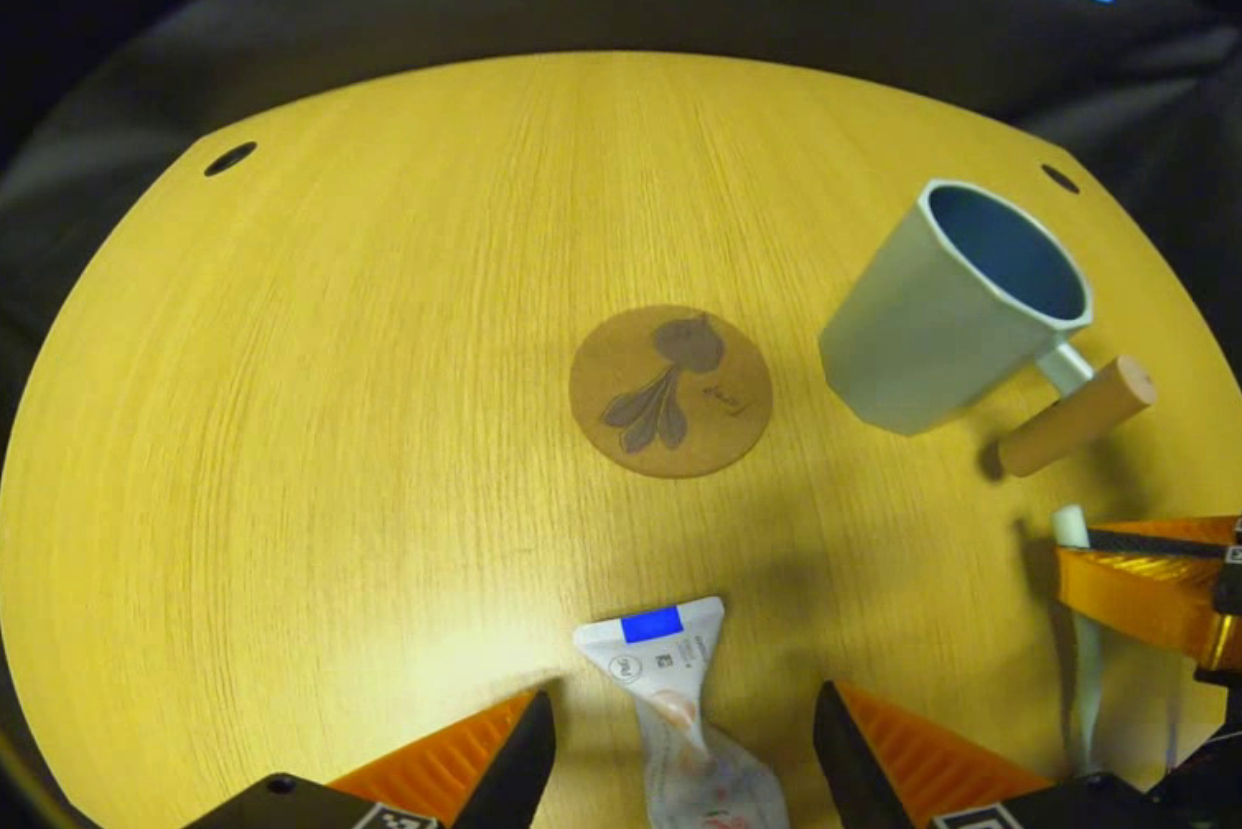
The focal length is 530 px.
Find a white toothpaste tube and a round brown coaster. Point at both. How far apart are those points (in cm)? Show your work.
White toothpaste tube: at (717, 805), depth ≈ 13.8 cm
Round brown coaster: at (666, 379), depth ≈ 21.7 cm
Difference across the image ≈ 16.6 cm
Depth difference = 21.7 - 13.8 = 7.9 cm
Distance = √(difference across the image² + depth difference²) = √(16.6² + 7.9²) = 18.4 cm
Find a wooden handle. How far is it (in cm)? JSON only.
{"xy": [1112, 396], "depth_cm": 12.8}
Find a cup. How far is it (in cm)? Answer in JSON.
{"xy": [966, 305], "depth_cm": 13.8}
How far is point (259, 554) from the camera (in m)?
0.158
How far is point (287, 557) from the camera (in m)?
0.161
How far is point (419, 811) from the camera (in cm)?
7.2
